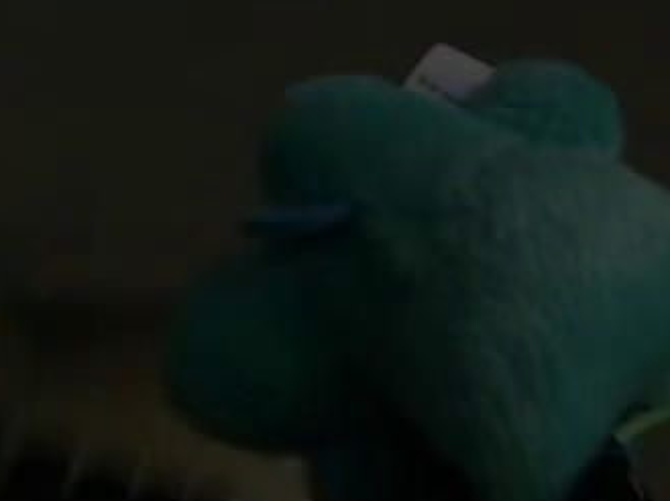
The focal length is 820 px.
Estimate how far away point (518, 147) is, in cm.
10.0
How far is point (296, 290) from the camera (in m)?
0.104
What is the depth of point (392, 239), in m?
0.095
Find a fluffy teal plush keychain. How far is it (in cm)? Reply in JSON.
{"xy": [463, 290], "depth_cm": 8.6}
